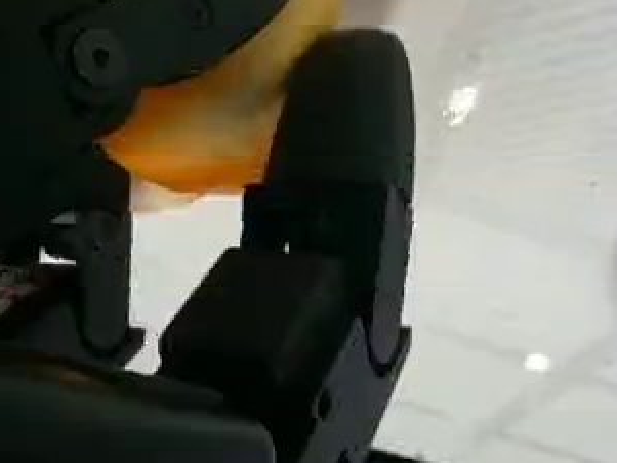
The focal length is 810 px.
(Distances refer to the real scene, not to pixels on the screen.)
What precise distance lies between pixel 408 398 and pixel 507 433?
0.162 feet

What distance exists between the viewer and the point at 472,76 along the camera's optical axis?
173mm

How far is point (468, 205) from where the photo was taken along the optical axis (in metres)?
0.22

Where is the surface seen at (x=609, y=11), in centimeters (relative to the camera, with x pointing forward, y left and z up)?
(14.9, -5.6, 4.1)

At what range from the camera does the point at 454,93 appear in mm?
180

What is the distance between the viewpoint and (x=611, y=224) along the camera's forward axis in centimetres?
20.8

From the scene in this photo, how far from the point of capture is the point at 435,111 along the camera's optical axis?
0.19m

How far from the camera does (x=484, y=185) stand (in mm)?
208

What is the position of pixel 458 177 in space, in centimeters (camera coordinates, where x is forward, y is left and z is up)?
(20.8, -3.8, 1.4)

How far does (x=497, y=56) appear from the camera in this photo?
16.6 centimetres

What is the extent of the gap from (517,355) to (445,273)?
61mm

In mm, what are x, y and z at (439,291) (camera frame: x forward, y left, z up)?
(269, -43, -20)

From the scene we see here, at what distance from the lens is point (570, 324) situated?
10.36 inches

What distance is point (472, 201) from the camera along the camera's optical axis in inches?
8.51
